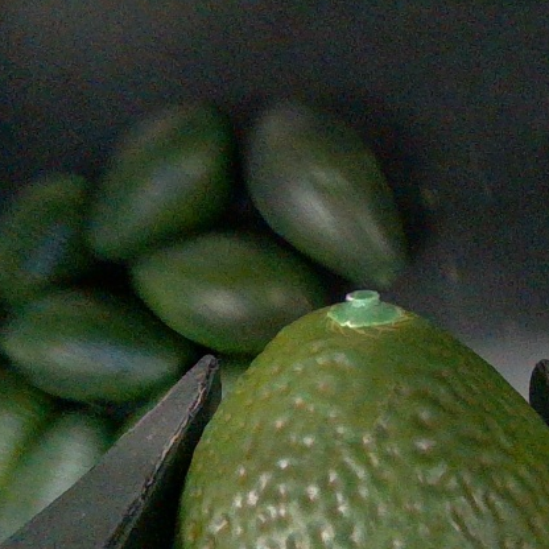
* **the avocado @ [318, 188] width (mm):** 55
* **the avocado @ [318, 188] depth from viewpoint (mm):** 220
